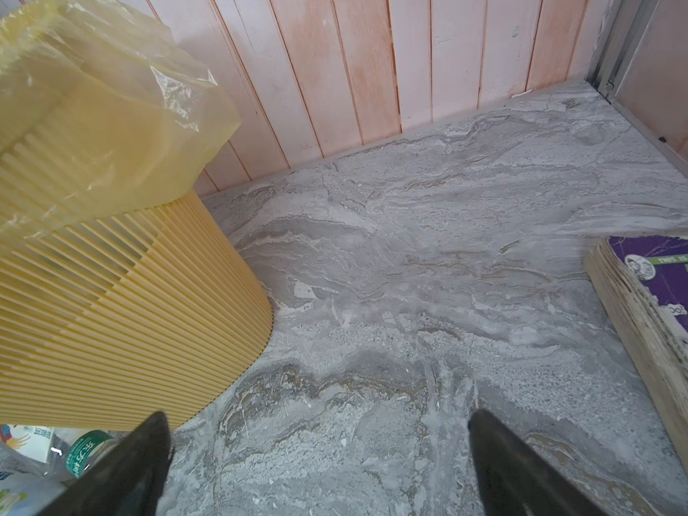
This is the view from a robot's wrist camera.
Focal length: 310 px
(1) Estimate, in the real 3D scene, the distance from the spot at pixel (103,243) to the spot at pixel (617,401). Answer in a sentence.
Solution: The 3D distance between the spot at pixel (103,243) and the spot at pixel (617,401) comes to 15.0 inches.
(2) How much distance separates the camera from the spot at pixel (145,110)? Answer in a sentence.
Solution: Judging by eye, the spot at pixel (145,110) is 6.2 inches from the camera.
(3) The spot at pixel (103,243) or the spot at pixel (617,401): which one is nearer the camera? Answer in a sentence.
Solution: Between the spot at pixel (103,243) and the spot at pixel (617,401), the one more in the foreground is the spot at pixel (103,243).
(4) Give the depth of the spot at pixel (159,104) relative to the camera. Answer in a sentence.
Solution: The spot at pixel (159,104) has a depth from the camera of 6.6 inches.
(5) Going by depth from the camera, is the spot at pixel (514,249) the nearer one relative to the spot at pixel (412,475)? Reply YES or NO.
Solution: NO
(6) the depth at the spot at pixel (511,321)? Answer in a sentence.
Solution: The spot at pixel (511,321) is at a depth of 12.2 inches.
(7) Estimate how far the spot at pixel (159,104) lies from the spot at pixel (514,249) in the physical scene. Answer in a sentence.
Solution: The 3D distance between the spot at pixel (514,249) and the spot at pixel (159,104) comes to 13.6 inches.
